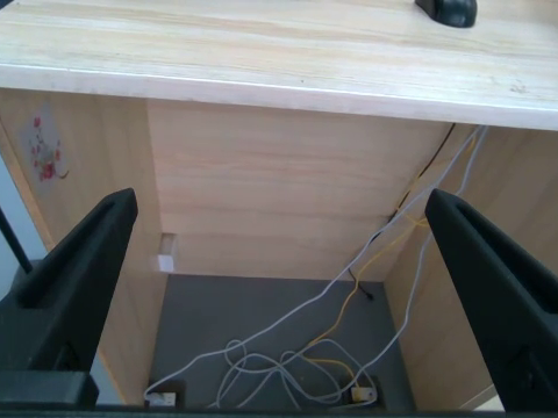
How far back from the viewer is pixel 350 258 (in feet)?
4.029

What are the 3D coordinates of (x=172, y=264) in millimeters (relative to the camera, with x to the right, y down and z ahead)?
(-300, 156, 1080)

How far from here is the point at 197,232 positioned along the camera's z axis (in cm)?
110.7

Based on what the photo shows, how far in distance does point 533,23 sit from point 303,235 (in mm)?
762

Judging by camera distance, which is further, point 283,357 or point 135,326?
point 283,357

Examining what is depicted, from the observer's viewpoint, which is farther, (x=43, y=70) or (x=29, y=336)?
(x=43, y=70)

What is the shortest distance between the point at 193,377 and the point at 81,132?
2.609ft

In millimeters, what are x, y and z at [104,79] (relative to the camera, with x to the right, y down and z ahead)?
(-119, -88, 259)

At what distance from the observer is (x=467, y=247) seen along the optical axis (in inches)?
4.55

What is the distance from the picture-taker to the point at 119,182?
63.6cm

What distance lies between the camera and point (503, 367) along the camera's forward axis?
9.7 cm

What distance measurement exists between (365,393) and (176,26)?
1.050 m

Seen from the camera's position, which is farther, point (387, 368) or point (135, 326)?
point (387, 368)

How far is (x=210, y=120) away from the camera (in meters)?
0.851

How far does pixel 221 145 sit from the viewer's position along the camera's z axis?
2.944ft

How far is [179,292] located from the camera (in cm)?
120.0

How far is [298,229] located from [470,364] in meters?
0.523

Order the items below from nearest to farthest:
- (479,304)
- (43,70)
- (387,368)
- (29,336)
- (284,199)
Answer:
(29,336), (479,304), (43,70), (284,199), (387,368)

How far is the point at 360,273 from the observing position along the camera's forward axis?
1278 mm

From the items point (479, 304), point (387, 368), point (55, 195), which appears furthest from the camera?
point (387, 368)

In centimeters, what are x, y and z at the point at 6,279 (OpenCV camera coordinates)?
(-79.0, 20.4, 107.8)

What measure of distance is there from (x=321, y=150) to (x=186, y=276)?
618mm

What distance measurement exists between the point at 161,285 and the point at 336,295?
0.552 meters
